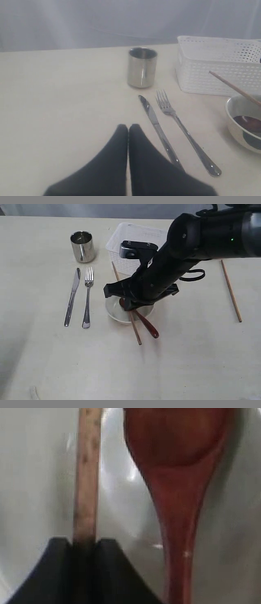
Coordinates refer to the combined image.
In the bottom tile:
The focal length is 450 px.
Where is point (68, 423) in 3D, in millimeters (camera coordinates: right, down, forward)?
(-25, -33, 178)

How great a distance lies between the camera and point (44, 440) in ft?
0.561

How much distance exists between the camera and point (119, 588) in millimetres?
92

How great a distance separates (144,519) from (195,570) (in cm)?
2.7

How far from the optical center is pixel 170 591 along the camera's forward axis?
0.478 feet

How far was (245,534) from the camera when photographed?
17.3 centimetres

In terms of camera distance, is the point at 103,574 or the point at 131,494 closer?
the point at 103,574

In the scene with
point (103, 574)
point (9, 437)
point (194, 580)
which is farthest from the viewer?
point (194, 580)

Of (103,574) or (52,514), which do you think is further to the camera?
(52,514)

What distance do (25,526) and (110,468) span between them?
44 millimetres

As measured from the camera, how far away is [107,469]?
185 millimetres

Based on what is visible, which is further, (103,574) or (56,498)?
(56,498)

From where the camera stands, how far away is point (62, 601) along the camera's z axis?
0.087 metres

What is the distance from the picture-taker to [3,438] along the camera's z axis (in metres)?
0.155

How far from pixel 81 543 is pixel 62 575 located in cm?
2.0

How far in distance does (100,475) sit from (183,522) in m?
0.050

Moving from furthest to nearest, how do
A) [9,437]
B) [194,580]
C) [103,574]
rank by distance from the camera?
1. [194,580]
2. [9,437]
3. [103,574]

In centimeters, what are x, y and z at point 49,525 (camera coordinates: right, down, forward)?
(-3.1, 0.8, 17.2)

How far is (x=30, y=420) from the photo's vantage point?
16.2 centimetres

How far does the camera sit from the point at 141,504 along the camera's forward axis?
0.610 ft

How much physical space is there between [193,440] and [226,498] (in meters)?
0.032

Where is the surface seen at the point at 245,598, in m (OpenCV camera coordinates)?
(0.036, 0.029, 0.158)

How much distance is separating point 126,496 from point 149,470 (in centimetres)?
3.2
